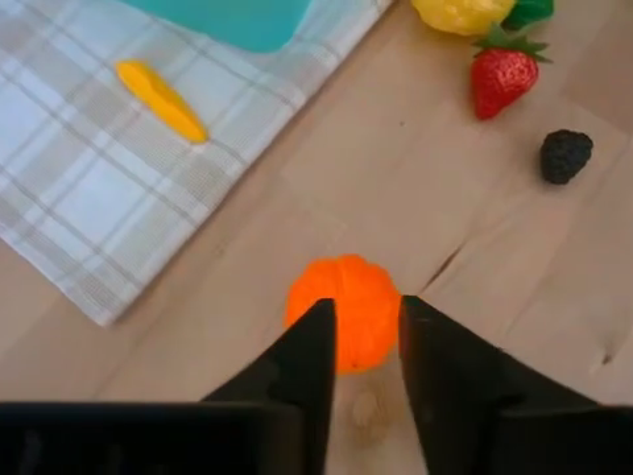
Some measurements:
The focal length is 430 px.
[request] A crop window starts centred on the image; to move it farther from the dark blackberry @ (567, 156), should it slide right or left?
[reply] left
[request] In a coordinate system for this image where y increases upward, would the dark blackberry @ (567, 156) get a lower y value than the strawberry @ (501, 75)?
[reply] yes
